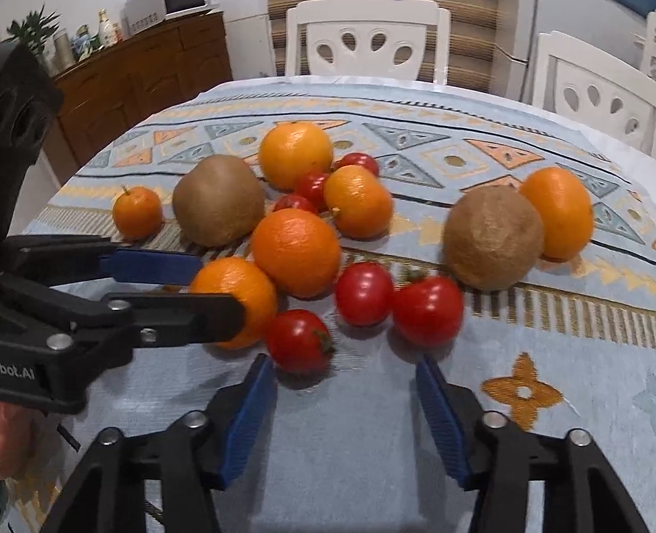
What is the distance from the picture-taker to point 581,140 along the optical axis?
0.309 metres

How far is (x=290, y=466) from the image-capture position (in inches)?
4.18

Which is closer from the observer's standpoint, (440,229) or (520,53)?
(440,229)

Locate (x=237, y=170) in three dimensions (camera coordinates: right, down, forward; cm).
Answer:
(-5.6, -5.9, 17.7)

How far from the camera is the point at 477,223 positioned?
0.443ft

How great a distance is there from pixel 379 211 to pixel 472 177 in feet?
0.371

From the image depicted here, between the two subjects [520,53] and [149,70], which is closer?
[520,53]

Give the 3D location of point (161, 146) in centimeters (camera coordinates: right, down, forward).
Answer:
(-20.7, -15.1, 32.4)

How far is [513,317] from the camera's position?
0.463 feet

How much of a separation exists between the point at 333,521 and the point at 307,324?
81mm

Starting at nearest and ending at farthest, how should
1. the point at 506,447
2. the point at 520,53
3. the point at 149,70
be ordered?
the point at 506,447
the point at 520,53
the point at 149,70

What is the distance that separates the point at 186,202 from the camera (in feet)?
0.559

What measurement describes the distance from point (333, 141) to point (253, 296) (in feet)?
0.648

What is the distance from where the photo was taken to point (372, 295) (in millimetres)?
135

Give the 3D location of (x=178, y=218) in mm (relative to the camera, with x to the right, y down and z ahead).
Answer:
(-96, -32, 179)

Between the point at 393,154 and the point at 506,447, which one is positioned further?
the point at 393,154

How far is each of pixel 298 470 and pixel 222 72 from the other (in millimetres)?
1954

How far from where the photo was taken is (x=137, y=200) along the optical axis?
19.2 centimetres

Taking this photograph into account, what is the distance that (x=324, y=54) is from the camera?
0.611 meters

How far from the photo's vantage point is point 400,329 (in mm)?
131

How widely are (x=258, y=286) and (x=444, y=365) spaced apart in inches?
3.59

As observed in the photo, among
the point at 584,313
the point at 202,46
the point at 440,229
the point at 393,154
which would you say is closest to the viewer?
the point at 584,313

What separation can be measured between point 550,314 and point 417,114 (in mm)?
257
